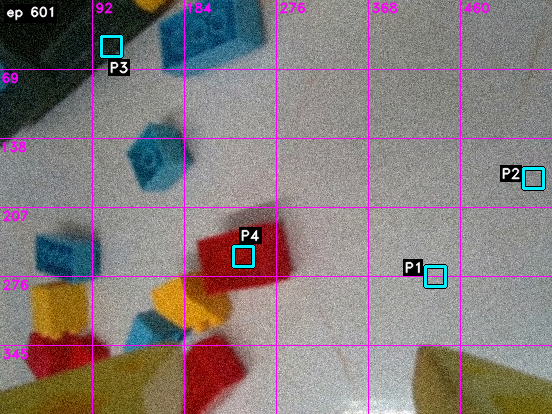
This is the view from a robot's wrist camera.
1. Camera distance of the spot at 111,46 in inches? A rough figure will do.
Roughly 12 in.
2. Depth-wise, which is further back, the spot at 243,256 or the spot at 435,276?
The spot at 243,256.
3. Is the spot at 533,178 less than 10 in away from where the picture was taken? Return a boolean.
True
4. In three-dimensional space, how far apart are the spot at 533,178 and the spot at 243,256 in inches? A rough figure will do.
Roughly 6 in.
